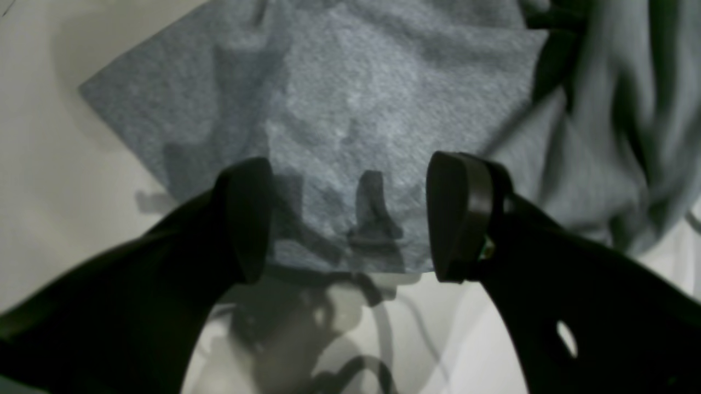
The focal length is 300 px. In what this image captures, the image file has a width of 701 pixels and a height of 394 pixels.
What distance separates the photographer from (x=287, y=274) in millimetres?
214

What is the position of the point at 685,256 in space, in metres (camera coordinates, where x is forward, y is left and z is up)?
(0.260, -0.294, -0.050)

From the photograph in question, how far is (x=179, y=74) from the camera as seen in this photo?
16.6 centimetres

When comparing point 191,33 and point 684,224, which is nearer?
point 191,33

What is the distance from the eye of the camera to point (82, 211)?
0.618ft

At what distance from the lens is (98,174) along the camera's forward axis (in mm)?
188

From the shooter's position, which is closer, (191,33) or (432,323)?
(191,33)

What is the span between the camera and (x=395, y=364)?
22.8 cm

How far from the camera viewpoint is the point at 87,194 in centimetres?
18.8

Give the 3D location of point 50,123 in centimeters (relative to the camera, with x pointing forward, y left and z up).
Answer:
(17.9, 18.8, 4.7)

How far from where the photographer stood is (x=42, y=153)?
179 mm

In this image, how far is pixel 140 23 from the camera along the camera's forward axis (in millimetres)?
183

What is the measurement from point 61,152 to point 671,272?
18.86 inches

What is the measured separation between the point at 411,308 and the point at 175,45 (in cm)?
23.0

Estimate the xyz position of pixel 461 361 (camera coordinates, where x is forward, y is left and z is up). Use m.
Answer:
(0.236, -0.084, -0.129)

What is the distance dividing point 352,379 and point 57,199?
0.23 m

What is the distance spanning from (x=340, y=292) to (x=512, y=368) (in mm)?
156

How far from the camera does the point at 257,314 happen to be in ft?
0.71

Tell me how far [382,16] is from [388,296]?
0.614 feet

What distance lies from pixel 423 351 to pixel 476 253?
180 millimetres
